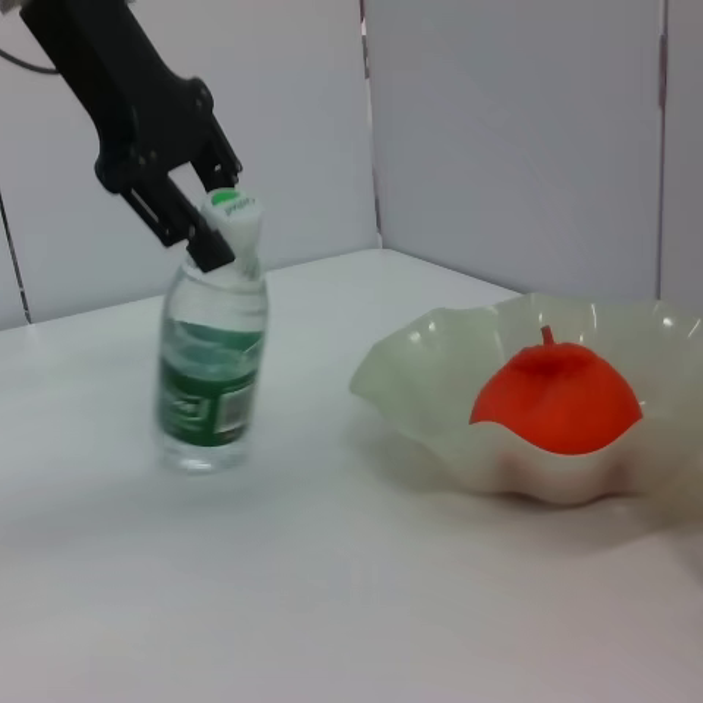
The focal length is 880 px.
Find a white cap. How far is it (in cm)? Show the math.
Position in the image: (232, 211)
Edges: (214, 190), (257, 240)
Size in the image = √((257 − 214)² + (240 − 190)²) = 66 px
True size ≈ 3.6 cm
Depth = focal length × true size ÷ size in the image = 880 × 3.6 ÷ 66 = 48.0 cm
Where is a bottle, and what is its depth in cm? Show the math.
Position in the image: (213, 311)
Edges: (161, 325), (263, 335)
Size in the image = √((263 − 161)² + (335 − 325)²) = 102 px
True size ≈ 5.9 cm
Depth = focal length × true size ÷ size in the image = 880 × 5.9 ÷ 102 = 50.9 cm
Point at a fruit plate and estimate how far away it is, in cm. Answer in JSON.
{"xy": [425, 374], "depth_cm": 55.3}
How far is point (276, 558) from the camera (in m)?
0.46
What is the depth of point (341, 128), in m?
0.97
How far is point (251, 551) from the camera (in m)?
0.46
